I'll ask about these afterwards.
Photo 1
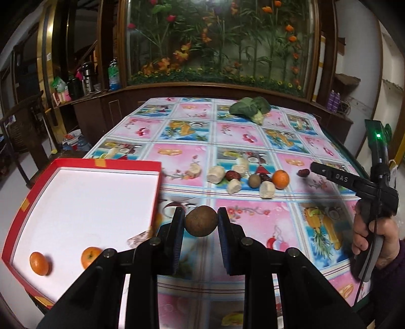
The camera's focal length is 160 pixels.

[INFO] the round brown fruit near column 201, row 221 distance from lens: 9.9 centimeters
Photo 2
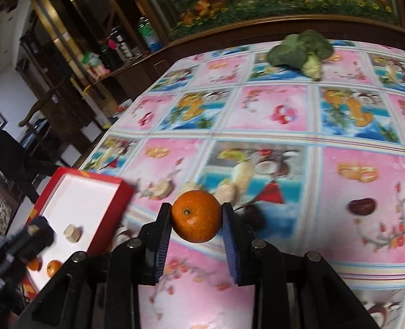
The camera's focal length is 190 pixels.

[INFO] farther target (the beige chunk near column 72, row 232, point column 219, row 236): the beige chunk near column 72, row 232
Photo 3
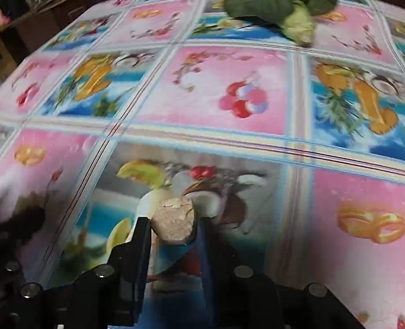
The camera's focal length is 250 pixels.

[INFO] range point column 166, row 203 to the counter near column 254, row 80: 14.1 centimeters
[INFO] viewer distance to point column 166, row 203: 12.5 centimeters
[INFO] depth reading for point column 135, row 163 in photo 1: 25.3 centimeters
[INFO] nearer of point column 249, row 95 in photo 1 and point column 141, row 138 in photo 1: point column 141, row 138 in photo 1
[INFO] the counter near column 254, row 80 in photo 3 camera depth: 20.7 centimeters
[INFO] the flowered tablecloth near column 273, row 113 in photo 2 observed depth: 25.4 centimeters
